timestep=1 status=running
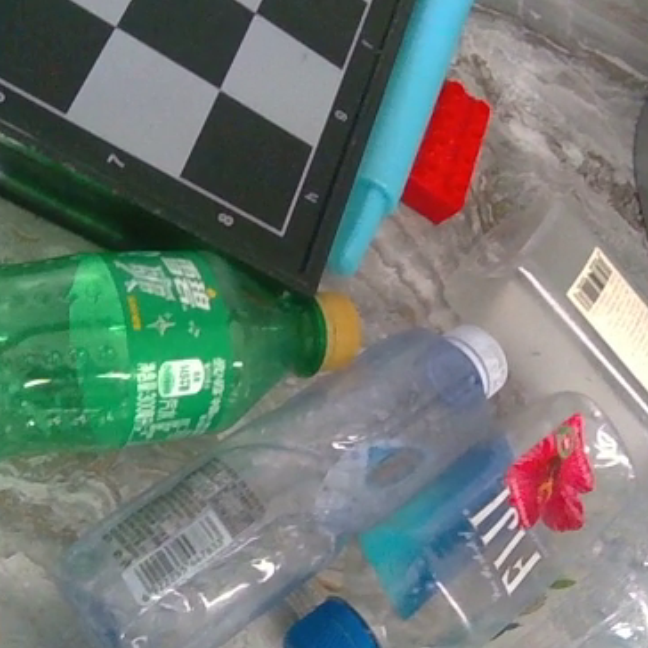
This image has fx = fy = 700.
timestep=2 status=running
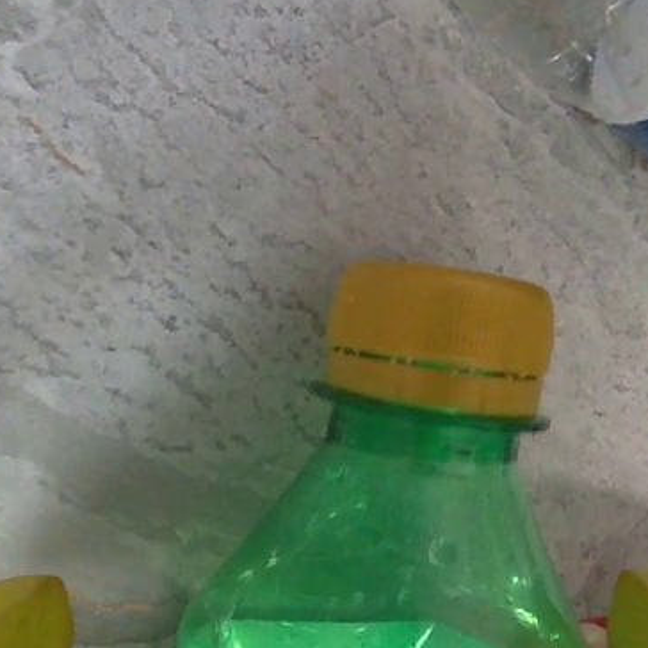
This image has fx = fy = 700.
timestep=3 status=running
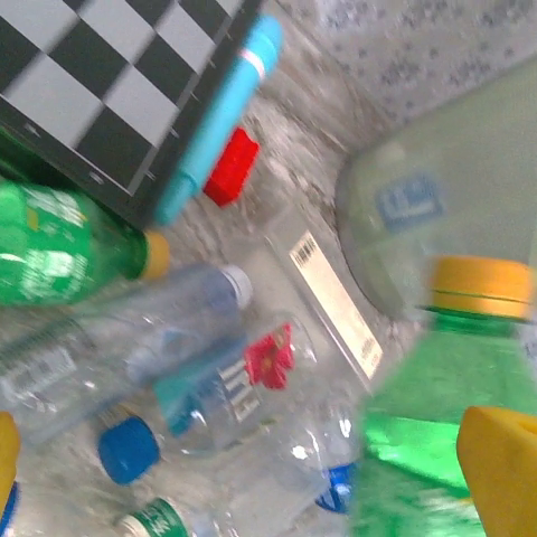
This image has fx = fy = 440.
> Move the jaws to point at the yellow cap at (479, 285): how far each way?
right 0.071 m, up 0.013 m
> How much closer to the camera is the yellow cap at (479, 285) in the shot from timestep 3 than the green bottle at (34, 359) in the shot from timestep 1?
0.056 m
